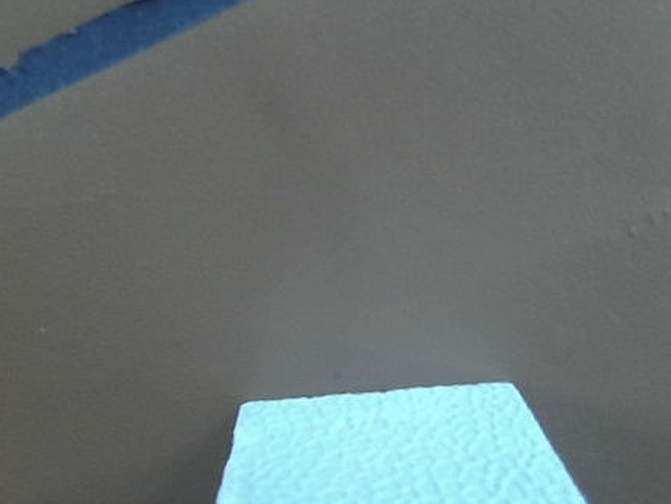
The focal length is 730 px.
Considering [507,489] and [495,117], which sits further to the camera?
[495,117]

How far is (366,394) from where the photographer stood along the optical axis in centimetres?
16.1

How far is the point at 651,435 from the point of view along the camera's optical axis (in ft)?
0.542

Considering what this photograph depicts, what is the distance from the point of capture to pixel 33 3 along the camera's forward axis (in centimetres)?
14.4

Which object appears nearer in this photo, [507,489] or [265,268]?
[507,489]

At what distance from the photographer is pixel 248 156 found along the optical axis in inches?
5.93

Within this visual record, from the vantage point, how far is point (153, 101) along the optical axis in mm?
148

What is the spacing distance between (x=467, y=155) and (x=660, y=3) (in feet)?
0.164

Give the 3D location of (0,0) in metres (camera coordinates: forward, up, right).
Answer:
(0.143, 0.050, -0.066)

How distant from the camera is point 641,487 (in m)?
0.168

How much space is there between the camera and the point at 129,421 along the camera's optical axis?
0.532 ft

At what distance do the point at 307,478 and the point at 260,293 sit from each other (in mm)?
42

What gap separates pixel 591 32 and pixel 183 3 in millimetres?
83

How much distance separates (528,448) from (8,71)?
124 mm

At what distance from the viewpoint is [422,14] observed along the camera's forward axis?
145mm

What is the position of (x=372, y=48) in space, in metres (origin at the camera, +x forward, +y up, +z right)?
(0.147, 0.041, 0.008)

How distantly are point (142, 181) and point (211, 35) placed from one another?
33 mm

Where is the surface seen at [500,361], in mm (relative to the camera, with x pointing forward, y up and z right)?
(161, -24, 36)

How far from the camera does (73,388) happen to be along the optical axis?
16.0cm

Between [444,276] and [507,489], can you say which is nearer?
[507,489]

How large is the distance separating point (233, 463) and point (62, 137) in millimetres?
73
